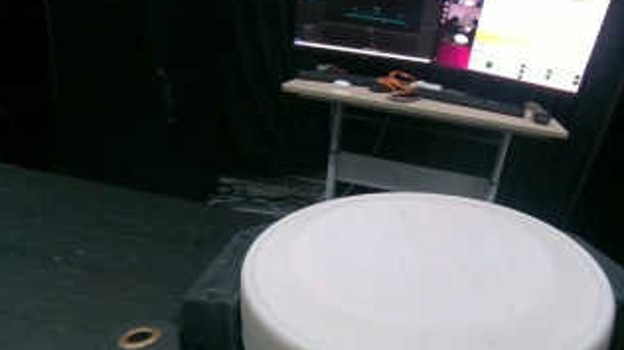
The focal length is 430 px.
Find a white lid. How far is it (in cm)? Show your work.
Pixel: (425, 305)
Edge pixels: (241, 327), (613, 327)
Size in the image = 613 - 241 = 372 px
Physical size: about 5.6 cm
Depth = focal length * physical size / size in the image = 430 * 5.6 / 372 = 6.5 cm
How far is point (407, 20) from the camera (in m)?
1.774
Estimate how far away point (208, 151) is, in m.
2.200
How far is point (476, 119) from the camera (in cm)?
152.6
